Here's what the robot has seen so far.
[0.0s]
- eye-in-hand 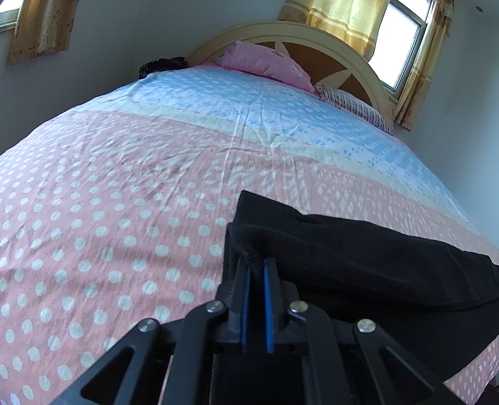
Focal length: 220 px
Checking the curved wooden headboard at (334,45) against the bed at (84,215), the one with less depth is the bed.
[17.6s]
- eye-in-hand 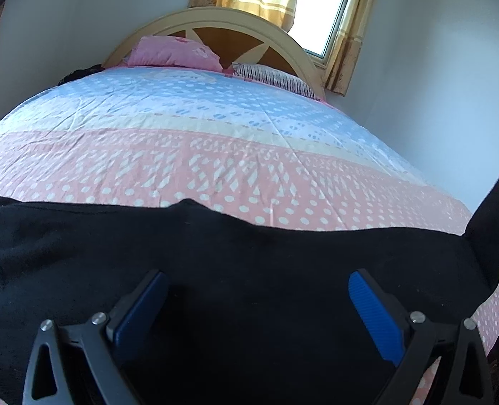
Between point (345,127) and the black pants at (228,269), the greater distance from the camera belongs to point (345,127).
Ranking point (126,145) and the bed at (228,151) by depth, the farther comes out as the bed at (228,151).
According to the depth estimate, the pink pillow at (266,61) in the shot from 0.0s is 114 centimetres from the camera.
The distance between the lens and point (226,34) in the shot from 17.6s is 132 centimetres.
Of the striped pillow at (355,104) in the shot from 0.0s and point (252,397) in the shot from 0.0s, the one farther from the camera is the striped pillow at (355,104) in the shot from 0.0s.
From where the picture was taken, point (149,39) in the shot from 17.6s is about 98 centimetres away.
